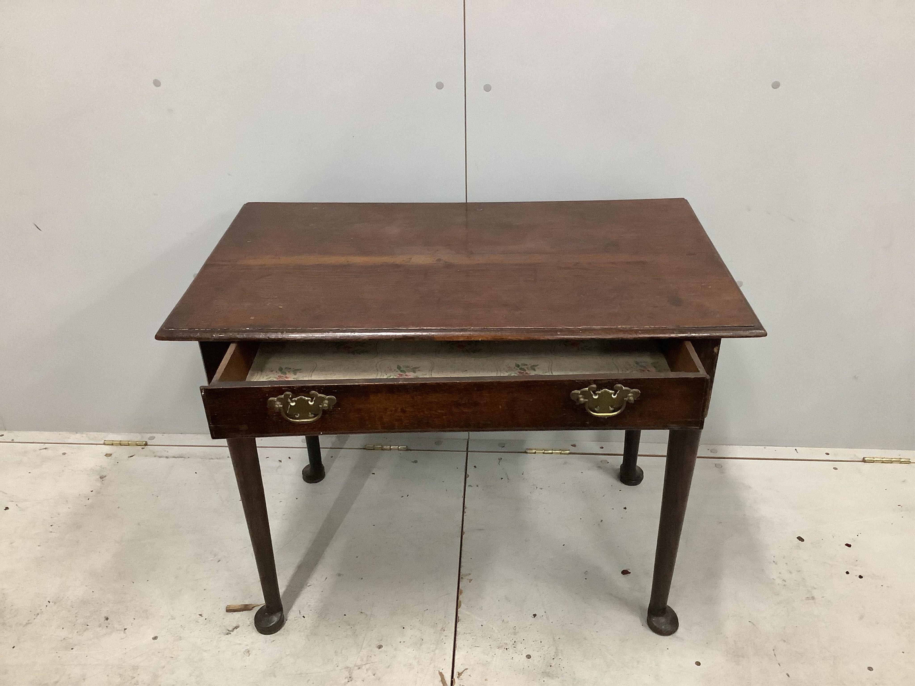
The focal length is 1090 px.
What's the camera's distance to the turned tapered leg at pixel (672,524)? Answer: roughly 5.7 ft
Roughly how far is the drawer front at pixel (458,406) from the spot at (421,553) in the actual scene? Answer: roughly 1.8 ft
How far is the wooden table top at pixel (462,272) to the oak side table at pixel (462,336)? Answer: roughly 0.6 ft
